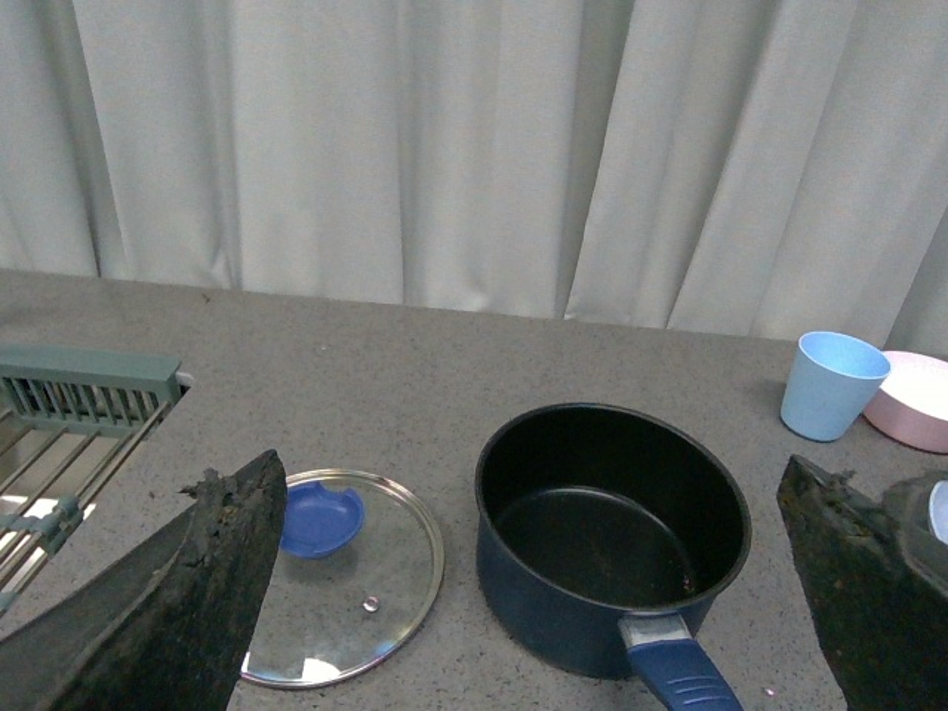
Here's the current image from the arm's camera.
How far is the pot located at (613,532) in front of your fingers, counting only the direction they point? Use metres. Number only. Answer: 0.236
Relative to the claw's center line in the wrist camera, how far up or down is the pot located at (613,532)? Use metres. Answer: 0.257 down
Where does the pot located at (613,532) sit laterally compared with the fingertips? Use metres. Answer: 0.093 to the right
